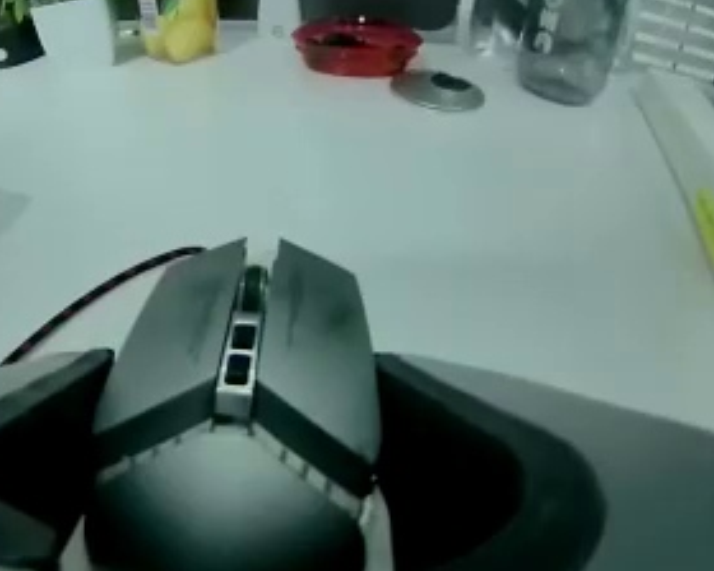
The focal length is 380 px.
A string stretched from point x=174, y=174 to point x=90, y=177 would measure 2 inches.
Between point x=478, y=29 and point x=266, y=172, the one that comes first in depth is point x=266, y=172.
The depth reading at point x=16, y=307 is 4 inches.
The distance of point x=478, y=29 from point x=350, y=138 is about 7 inches.
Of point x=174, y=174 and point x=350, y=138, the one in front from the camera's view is point x=174, y=174.
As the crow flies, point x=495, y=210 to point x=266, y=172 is 4 inches.
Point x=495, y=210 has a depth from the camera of 7 inches.
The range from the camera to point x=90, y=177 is 6 inches.
